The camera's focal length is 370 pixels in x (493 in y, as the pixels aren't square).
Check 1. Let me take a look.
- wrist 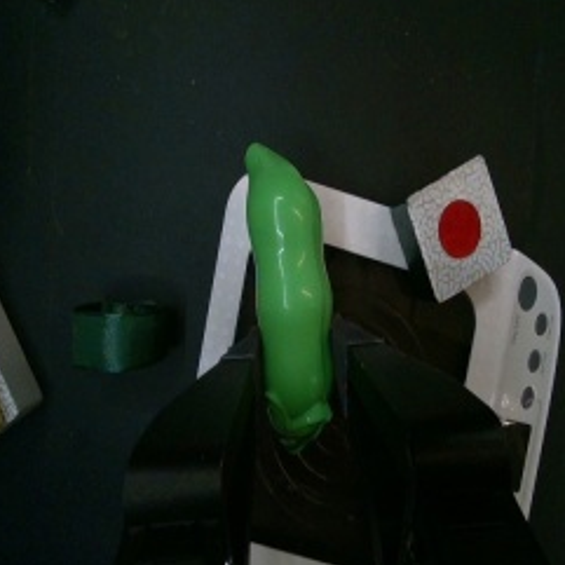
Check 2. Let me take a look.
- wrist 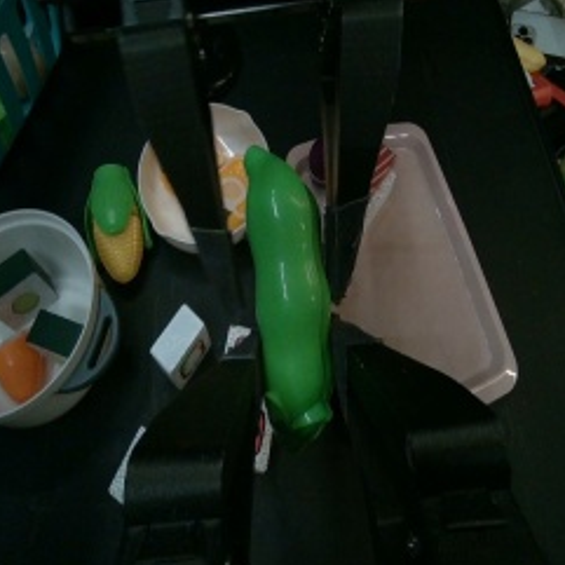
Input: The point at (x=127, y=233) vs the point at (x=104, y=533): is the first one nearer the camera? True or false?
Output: False.
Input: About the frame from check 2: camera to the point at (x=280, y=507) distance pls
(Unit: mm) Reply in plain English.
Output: The point at (x=280, y=507) sits about 278 mm away.
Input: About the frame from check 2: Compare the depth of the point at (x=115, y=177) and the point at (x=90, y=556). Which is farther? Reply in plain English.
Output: Probably the point at (x=115, y=177).
